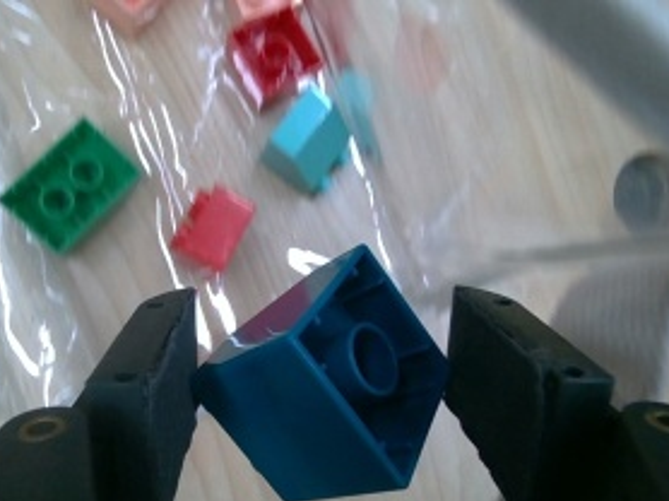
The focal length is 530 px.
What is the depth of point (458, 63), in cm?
26.7
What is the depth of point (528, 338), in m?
0.08
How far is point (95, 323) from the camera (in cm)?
23.0
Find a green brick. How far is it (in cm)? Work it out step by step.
Position in the image: (70, 184)
Endpoints: (29, 229), (114, 148)
Size in the image = √((114 - 29)² + (229 - 148)²) = 117 px
Real size ≈ 4.7 cm
Depth = focal length × real size / size in the image = 530 × 4.7 / 117 = 21.3 cm
